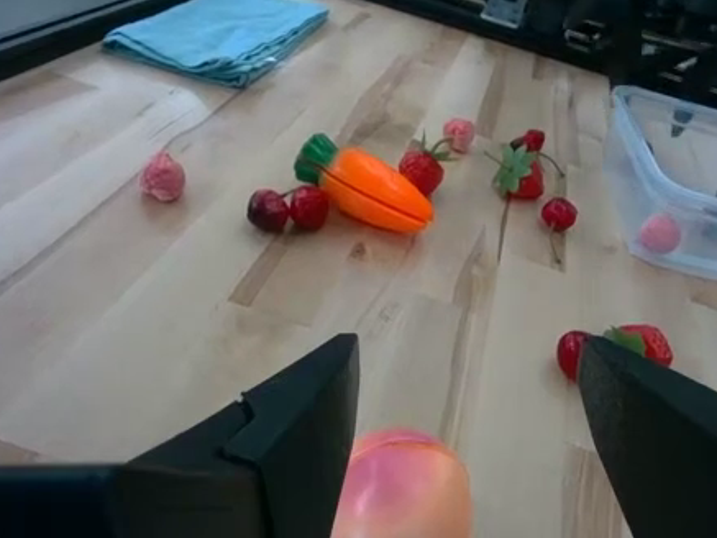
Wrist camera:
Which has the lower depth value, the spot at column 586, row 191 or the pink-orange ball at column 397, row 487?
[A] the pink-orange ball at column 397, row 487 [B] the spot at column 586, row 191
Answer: [A] the pink-orange ball at column 397, row 487
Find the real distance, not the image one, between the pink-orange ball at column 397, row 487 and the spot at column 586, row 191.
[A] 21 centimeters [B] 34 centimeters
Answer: [B] 34 centimeters
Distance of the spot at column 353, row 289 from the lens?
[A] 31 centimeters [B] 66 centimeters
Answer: [A] 31 centimeters
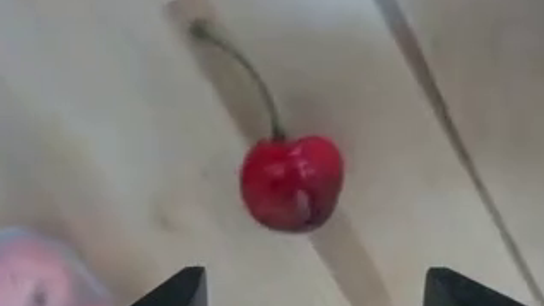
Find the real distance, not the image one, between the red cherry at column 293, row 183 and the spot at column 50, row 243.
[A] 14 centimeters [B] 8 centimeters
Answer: [B] 8 centimeters
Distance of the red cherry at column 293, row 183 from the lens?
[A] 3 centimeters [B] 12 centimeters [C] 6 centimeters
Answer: [B] 12 centimeters
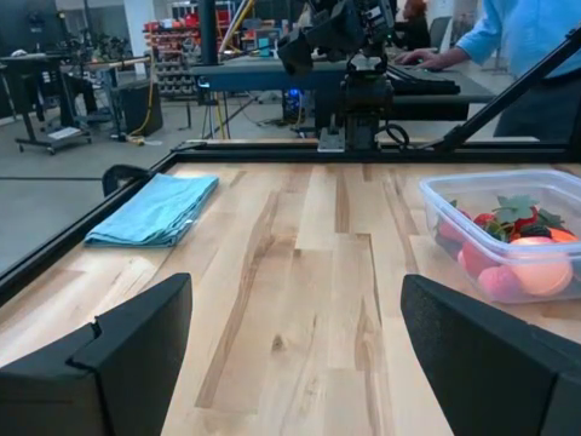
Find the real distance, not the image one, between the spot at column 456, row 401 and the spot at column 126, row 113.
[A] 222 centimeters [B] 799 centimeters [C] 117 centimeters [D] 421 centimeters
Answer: [D] 421 centimeters
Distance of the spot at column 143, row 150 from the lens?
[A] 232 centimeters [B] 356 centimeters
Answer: [B] 356 centimeters
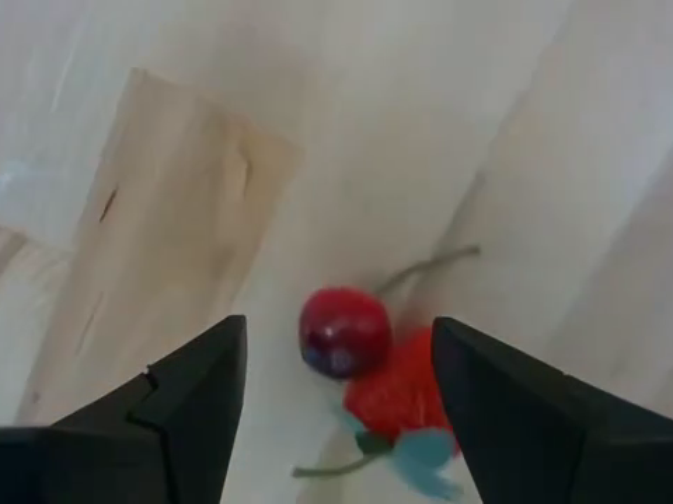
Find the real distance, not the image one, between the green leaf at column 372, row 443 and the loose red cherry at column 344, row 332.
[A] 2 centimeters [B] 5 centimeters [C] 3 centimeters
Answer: [C] 3 centimeters
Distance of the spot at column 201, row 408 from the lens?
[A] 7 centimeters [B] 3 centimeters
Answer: [A] 7 centimeters
